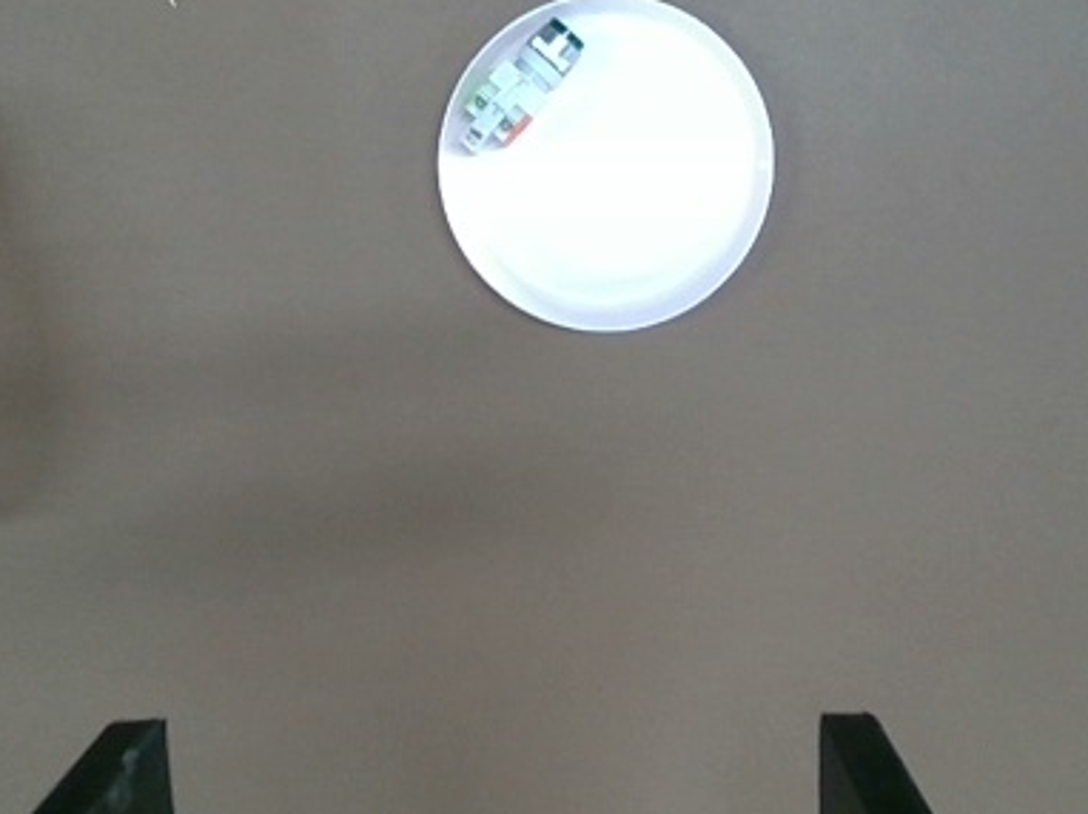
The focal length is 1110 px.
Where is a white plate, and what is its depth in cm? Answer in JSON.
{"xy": [647, 234], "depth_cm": 62.5}
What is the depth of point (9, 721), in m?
0.68
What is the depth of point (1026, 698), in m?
0.67
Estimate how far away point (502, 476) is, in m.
0.65
